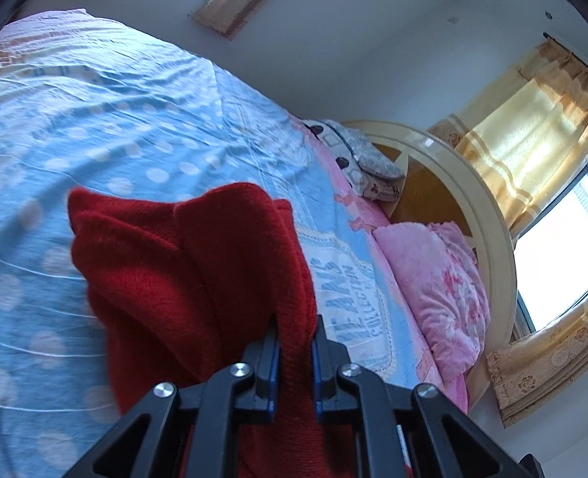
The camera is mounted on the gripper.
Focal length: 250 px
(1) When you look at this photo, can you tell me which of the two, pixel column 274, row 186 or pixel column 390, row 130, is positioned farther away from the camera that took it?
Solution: Pixel column 390, row 130.
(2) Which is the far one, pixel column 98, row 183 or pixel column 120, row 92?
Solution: Pixel column 120, row 92.
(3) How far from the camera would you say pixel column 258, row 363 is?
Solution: 3.2 inches.
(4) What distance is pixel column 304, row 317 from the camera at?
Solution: 4.0 inches.
